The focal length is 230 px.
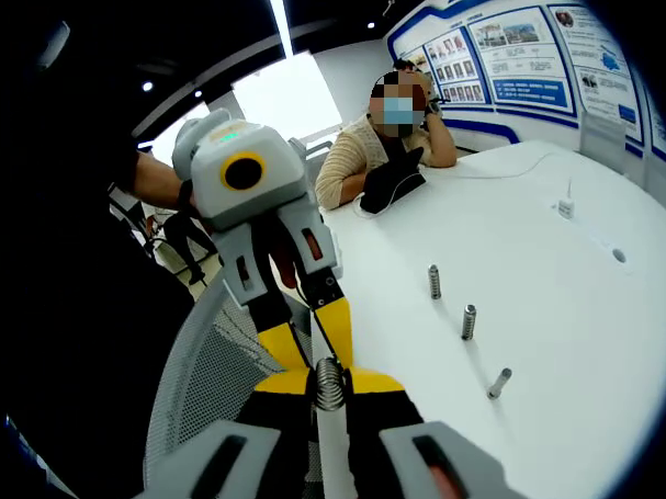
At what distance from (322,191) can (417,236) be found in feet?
1.182

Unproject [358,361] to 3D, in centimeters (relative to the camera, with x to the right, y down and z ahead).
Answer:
(3.4, 14.7, 27.8)

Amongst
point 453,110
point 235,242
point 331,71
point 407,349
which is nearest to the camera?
point 235,242

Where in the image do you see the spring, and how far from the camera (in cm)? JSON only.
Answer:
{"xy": [326, 384], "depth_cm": 10.1}

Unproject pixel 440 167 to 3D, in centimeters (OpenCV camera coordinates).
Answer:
(37.9, -29.5, 71.9)

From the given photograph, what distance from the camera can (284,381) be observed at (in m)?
0.084

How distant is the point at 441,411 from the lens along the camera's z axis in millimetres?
182

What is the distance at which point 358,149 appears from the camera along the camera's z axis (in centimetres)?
70.9

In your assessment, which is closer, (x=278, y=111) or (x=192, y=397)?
(x=192, y=397)

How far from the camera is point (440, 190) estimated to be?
0.587 m

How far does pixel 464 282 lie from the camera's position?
316 mm

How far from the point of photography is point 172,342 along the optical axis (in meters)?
0.214

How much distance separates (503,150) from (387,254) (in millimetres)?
765

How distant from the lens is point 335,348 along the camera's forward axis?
12.1cm

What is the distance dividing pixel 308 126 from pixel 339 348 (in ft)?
14.857

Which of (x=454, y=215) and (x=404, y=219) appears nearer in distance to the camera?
(x=454, y=215)

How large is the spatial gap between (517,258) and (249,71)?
15.932ft

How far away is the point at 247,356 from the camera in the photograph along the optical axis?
0.280m
